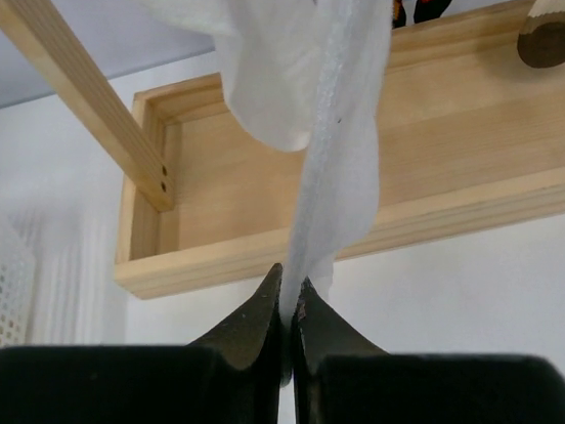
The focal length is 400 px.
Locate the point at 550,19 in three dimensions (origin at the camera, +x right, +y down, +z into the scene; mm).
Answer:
(245, -176, 357)

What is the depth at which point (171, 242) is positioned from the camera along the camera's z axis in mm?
406

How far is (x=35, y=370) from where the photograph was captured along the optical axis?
3.4 cm

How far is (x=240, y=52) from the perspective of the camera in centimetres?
20.8

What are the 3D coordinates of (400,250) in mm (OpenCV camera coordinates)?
(105, 34, 353)

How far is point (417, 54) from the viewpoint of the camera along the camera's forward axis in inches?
17.81

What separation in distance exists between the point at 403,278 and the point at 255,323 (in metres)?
0.27

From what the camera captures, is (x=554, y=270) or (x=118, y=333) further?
(x=118, y=333)

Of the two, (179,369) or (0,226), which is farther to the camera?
(0,226)

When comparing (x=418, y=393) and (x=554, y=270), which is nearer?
(x=418, y=393)

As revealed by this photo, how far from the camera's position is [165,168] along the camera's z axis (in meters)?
0.43

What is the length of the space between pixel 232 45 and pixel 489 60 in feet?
1.20

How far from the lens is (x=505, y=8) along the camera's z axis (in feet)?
1.38

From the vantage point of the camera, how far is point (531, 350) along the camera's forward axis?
28.9cm

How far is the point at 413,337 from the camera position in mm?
312

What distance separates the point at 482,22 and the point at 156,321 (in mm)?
456

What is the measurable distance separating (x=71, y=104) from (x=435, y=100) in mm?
351
